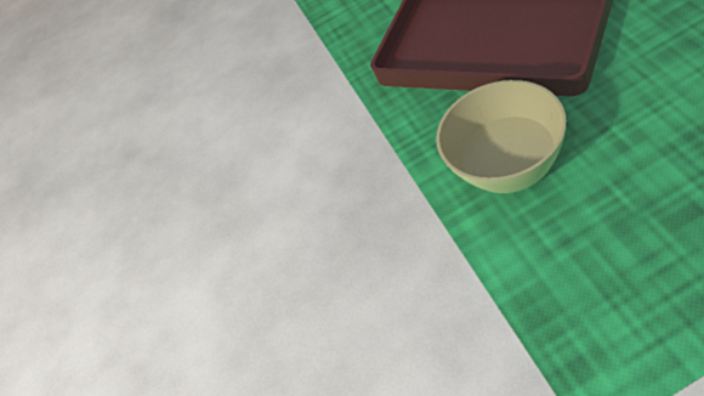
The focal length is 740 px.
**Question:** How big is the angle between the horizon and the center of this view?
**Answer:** 47°

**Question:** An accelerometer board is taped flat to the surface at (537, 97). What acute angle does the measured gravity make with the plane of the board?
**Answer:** 18°

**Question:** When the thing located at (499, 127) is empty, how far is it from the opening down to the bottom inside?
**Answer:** 18 mm

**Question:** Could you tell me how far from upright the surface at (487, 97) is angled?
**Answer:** 18°

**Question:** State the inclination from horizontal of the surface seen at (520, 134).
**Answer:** 0°

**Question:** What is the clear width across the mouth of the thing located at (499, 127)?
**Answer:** 57 mm

